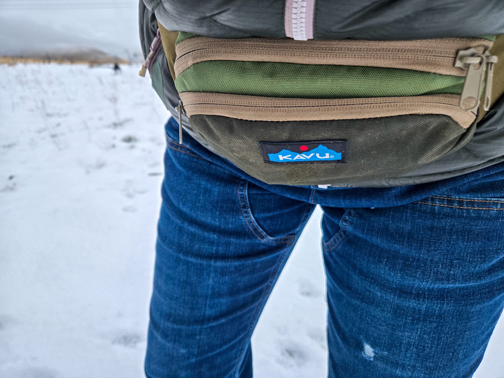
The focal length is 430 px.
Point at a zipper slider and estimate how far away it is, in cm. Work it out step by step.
Position in the image: (475, 77)
Edges: (474, 110), (475, 50)
Size in the image = √((475 - 474)² + (110 - 50)²) = 60 px
True size ≈ 3.9 cm
Depth = focal length · true size / size in the image = 430 · 3.9 / 60 = 27.9 cm
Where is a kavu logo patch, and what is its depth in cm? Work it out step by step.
Position in the image: (303, 151)
Edges: (261, 152), (346, 151)
Size in the image = √((346 - 261)² + (152 - 151)²) = 85 px
True size ≈ 6.7 cm
Depth = focal length · true size / size in the image = 430 · 6.7 / 85 = 33.9 cm
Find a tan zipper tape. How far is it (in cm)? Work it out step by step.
Position in the image: (331, 52)
Edges: (177, 49), (490, 47)
Size in the image = √((490 - 177)² + (49 - 47)²) = 313 px
True size ≈ 21.3 cm
Depth = focal length · true size / size in the image = 430 · 21.3 / 313 = 29.3 cm
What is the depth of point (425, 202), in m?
0.375
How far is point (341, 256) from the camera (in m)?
0.433
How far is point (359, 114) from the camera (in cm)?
31.1
